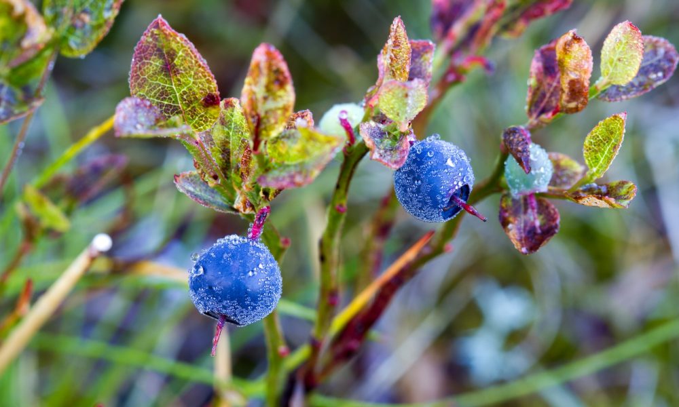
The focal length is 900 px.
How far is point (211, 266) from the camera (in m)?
0.074
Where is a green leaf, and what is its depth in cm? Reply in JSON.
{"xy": [174, 76], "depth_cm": 7.7}
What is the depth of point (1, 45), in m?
0.086
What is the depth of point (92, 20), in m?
0.091
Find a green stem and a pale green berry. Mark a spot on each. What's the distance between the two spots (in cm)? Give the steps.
Green stem: at (334, 249), depth: about 9.2 cm
Pale green berry: at (531, 178), depth: about 8.4 cm
Offset across the image: about 2.0 cm
Depth offset = 9.2 - 8.4 = 0.8 cm
Straight-line distance = sqrt(offset across the image^2 + depth offset^2) = sqrt(2.0^2 + 0.8^2) = 2.2 cm
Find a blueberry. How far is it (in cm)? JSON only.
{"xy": [235, 281], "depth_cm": 7.3}
